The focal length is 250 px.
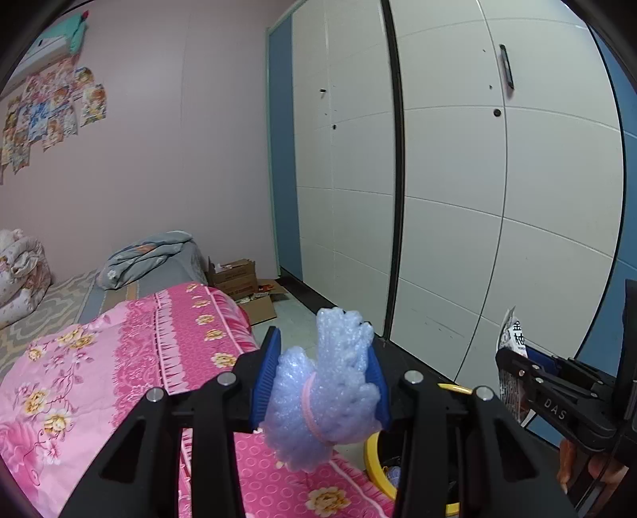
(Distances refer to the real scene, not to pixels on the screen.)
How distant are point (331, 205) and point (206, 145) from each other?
97.4 centimetres

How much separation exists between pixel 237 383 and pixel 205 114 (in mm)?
1755

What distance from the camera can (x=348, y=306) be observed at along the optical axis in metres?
1.264

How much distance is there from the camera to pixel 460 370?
0.743 meters

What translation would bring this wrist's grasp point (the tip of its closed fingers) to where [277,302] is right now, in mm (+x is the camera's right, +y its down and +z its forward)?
(-304, 197, 1655)

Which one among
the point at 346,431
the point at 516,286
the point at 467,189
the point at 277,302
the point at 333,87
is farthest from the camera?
the point at 277,302

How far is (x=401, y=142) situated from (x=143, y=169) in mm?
1486

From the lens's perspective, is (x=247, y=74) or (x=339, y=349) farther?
(x=247, y=74)

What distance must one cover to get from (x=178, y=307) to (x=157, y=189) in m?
1.102

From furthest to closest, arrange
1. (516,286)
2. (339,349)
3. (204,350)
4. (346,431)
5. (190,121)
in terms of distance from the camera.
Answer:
(190,121) > (516,286) > (204,350) > (339,349) > (346,431)

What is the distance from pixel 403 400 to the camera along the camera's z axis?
2.74 inches

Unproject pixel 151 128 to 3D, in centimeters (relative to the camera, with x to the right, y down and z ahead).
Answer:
(-107.0, -91.4, 108.8)

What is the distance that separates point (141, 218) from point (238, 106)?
1.000 m

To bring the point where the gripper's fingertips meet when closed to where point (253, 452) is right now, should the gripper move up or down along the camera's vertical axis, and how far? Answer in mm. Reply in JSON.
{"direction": "down", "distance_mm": 222}

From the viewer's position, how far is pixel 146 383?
359 mm

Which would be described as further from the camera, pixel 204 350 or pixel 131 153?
pixel 131 153

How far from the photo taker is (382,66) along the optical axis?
65.1 cm

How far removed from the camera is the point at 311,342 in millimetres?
1374

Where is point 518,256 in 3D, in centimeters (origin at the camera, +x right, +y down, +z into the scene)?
(54.2, -4.1, 50.0)

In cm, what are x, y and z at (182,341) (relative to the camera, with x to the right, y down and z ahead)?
(-31.9, 16.4, 49.4)

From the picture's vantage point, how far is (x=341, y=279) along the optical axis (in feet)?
4.120

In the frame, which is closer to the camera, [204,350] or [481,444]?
[481,444]

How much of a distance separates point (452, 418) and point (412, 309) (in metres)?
0.898

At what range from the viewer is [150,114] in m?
1.045

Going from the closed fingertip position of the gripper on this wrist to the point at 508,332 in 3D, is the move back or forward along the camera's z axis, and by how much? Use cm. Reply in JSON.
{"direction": "forward", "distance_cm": 4.4}

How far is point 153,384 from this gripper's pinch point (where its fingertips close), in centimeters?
43.8

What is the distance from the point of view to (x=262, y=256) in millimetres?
1851
